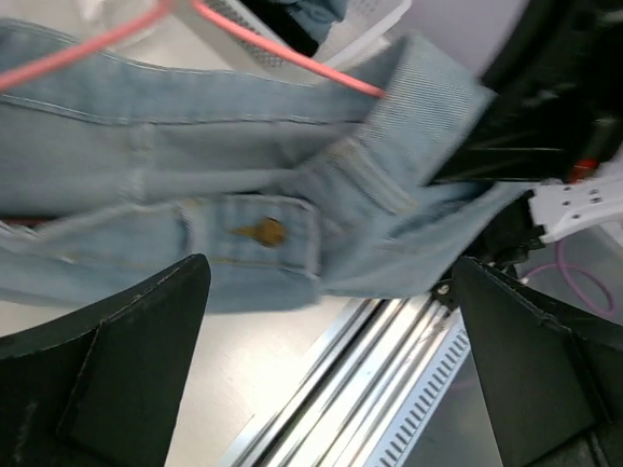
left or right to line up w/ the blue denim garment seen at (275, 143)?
left

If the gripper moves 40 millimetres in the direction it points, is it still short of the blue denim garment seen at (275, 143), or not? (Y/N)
Y

